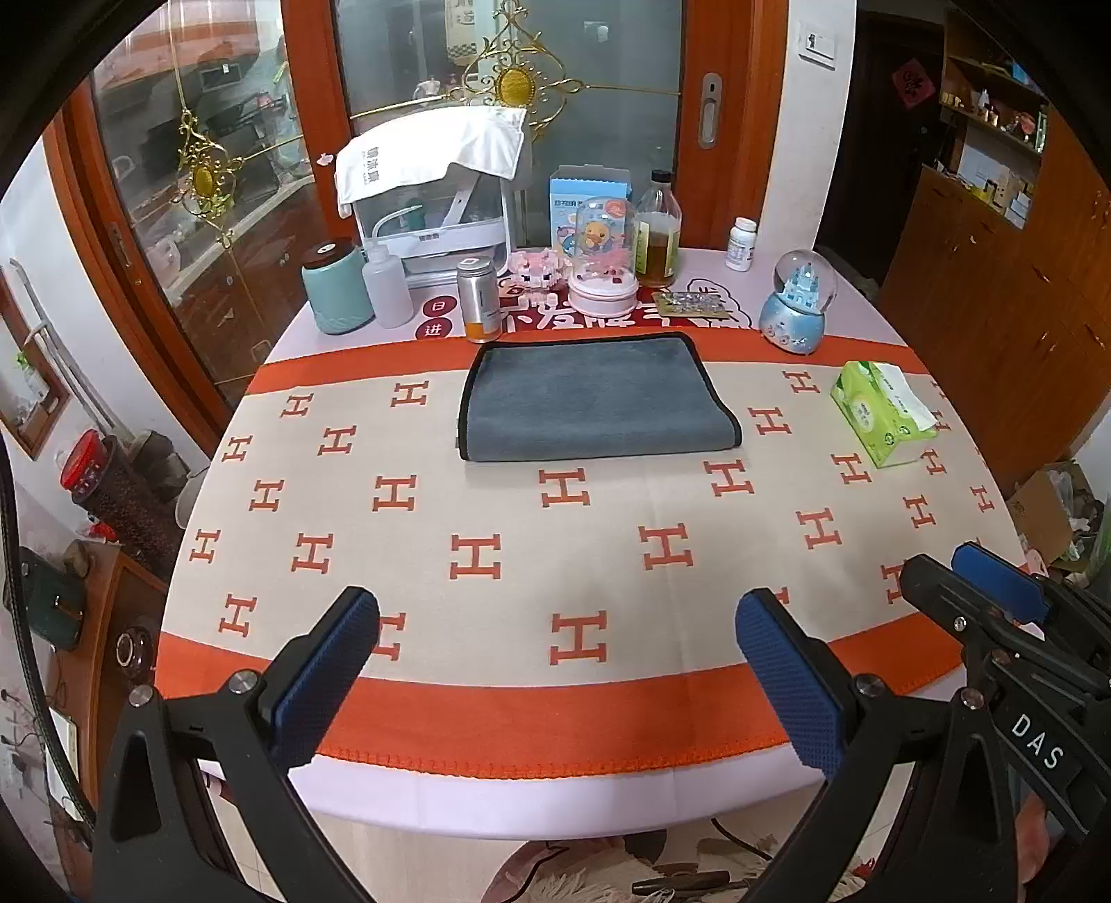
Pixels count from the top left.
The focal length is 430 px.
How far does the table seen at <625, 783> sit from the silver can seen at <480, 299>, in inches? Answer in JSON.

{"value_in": 21.5}

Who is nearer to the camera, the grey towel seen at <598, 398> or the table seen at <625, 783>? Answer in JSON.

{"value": "table"}

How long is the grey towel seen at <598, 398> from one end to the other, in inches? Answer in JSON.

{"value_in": 11.7}

